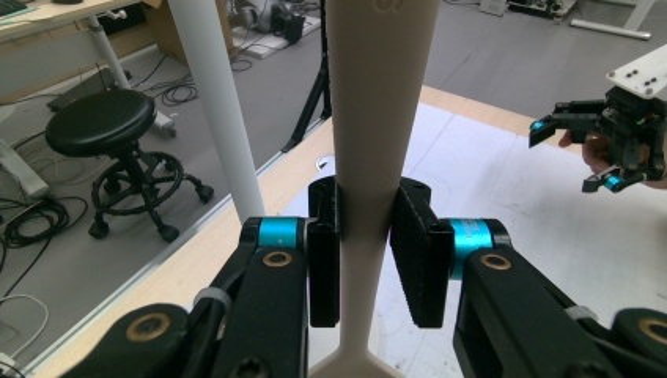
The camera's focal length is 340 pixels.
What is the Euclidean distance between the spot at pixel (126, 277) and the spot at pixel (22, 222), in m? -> About 0.543m.
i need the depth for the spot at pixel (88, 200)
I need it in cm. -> It's about 139.4cm away.
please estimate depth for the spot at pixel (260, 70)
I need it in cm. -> 213.8cm, roughly.
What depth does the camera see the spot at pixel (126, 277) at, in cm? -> I'd estimate 115.3cm.
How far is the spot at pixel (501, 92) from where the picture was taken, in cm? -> The spot at pixel (501, 92) sits about 193.6cm away.
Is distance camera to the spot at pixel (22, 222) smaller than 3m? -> yep
